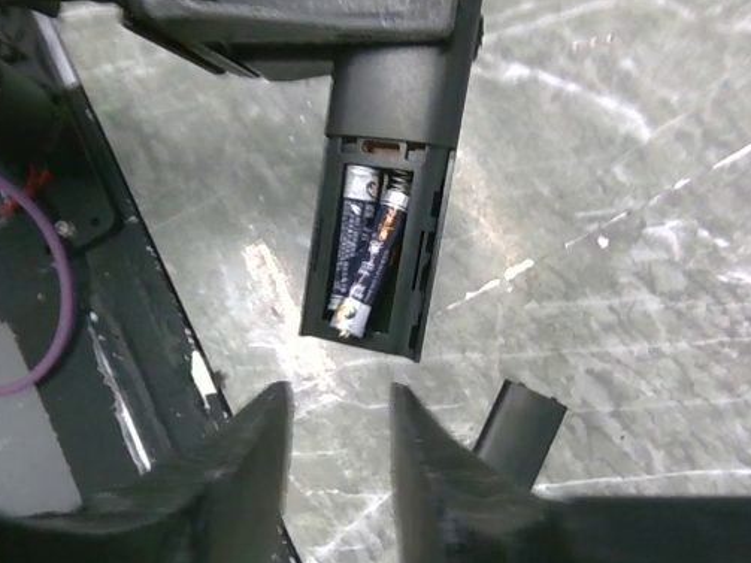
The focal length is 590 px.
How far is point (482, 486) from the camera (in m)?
0.08
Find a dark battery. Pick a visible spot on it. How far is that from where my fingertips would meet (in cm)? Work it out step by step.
Where the fingertips would meet: at (337, 398), depth ≈ 14.9 cm
Dark battery: at (353, 314), depth ≈ 17.0 cm
Forward = object depth - fingertip depth = 17.0 - 14.9 = 2.1 cm
Right of the fingertips ≈ 0.4 cm
Down from the fingertips ≈ -2.2 cm
Total distance = √(forward² + right² + down²) = √(2.1² + 0.4² + (-2.2)²) = 3.1 cm
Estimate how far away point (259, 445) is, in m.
0.10
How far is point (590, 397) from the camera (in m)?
0.34
